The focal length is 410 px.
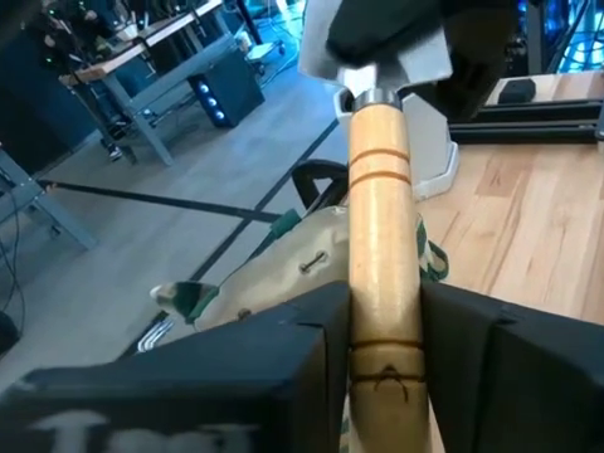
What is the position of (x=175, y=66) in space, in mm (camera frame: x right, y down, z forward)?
(-1038, -1329, 3482)

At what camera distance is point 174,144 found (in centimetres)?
373.7

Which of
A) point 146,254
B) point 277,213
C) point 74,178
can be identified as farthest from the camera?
point 74,178

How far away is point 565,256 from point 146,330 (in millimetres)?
1935

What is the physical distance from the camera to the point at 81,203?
354.3 cm

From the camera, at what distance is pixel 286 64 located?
416.8 cm

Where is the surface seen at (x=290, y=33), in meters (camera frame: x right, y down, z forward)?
(-0.126, -2.173, 4.618)

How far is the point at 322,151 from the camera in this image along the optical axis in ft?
8.420

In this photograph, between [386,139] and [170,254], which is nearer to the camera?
[386,139]

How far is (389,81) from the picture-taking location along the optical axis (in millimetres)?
128

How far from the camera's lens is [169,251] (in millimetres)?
2412

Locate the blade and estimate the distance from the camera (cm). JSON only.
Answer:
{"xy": [394, 57], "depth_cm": 13.0}

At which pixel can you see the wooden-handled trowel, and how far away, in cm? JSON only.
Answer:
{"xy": [378, 189], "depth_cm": 10.2}

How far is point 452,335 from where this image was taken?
7.7cm

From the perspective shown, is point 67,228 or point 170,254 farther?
point 67,228

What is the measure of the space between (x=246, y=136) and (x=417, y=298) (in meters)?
3.261

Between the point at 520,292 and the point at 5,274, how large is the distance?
11.354 feet

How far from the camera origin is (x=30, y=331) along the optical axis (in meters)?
2.390

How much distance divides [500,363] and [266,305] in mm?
272
